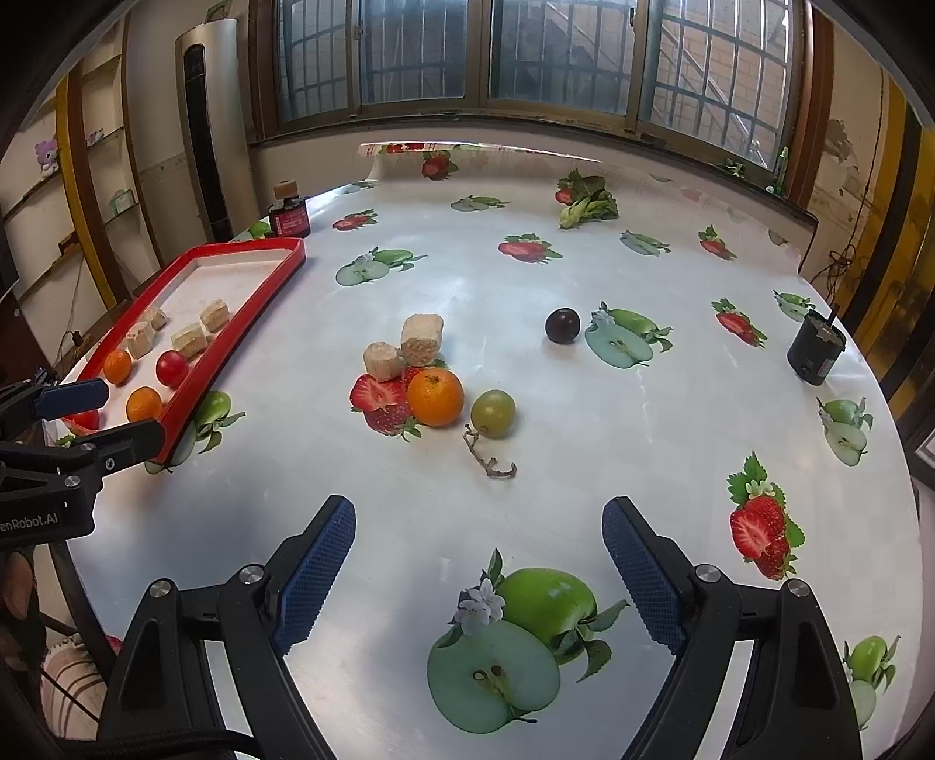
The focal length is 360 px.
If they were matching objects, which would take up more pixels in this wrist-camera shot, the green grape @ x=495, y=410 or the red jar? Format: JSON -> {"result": "the green grape"}
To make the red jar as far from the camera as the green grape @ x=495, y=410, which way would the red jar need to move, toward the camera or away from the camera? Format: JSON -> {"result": "toward the camera"}
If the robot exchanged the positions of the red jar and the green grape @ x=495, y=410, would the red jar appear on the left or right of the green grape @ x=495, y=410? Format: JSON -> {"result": "right"}
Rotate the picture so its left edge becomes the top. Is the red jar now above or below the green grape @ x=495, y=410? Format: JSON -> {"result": "above"}
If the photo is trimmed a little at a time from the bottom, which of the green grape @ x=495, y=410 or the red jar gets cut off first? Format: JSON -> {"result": "the green grape"}
